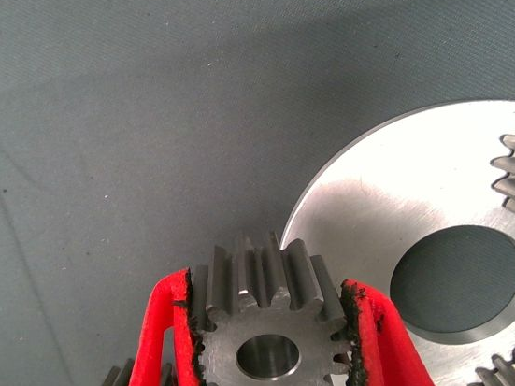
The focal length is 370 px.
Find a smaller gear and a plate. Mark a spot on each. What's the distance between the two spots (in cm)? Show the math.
Smaller gear: at (268, 349), depth ≈ 8.9 cm
Plate: at (364, 205), depth ≈ 13.5 cm
Offset across the image ≈ 5.3 cm
Depth offset = 13.5 - 8.9 = 4.6 cm
Straight-line distance = √(offset across the image² + depth offset²) = √(5.3² + 4.6²) = 7.0 cm
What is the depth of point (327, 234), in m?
0.140
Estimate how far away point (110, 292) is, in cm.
16.9
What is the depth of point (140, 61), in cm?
13.7
